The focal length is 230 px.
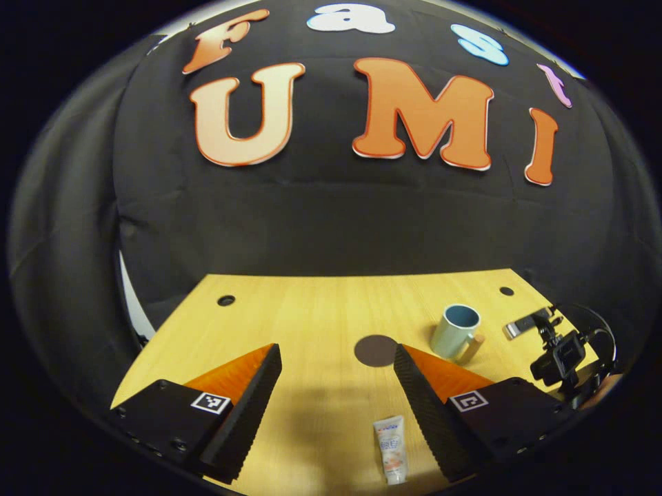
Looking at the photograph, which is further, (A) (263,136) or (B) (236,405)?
(A) (263,136)

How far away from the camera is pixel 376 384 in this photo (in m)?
0.282

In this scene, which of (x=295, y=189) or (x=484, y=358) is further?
(x=295, y=189)

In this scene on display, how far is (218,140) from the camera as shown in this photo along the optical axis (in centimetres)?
41.0

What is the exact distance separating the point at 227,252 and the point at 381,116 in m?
0.550

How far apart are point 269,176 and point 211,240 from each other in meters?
0.266

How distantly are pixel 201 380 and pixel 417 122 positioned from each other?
1.854 feet

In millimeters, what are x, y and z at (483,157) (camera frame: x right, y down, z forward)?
(386, -265, 418)

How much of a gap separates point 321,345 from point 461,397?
1.130 feet

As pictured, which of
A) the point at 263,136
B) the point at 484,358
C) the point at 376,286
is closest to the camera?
the point at 484,358

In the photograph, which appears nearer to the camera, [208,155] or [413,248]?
[208,155]

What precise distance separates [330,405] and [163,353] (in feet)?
1.110

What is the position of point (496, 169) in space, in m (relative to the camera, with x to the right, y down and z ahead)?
(0.445, -0.243, 0.435)

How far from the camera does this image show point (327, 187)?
19.15 inches

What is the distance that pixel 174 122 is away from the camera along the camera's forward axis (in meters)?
0.370

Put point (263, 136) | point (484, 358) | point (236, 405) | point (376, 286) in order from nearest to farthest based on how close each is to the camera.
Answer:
point (236, 405)
point (484, 358)
point (263, 136)
point (376, 286)

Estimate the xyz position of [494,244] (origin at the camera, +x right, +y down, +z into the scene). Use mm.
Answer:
(515, -14, 557)

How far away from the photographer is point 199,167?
1.466 ft

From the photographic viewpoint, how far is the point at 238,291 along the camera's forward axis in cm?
53.1

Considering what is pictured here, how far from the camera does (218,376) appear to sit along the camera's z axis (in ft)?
0.288

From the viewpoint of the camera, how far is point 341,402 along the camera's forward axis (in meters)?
0.252

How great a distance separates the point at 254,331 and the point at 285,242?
0.860 feet

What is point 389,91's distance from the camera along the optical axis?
1.153 feet
